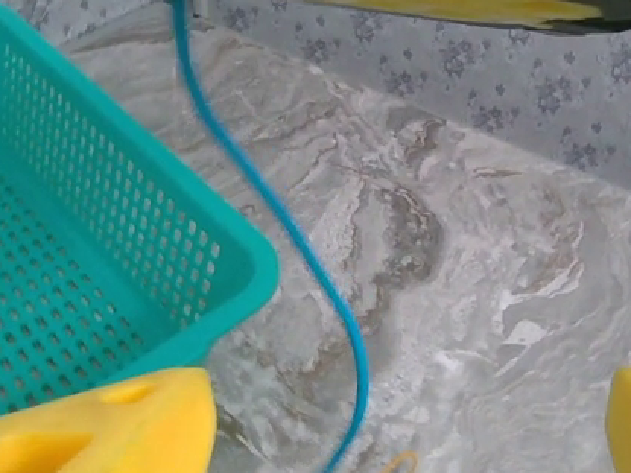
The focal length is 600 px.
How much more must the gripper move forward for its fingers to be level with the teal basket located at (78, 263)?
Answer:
26.3 centimetres.
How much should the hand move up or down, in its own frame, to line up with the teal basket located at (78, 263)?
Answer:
Down by 15.2 centimetres.
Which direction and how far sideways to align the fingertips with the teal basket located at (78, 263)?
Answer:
Left by 22.1 centimetres.
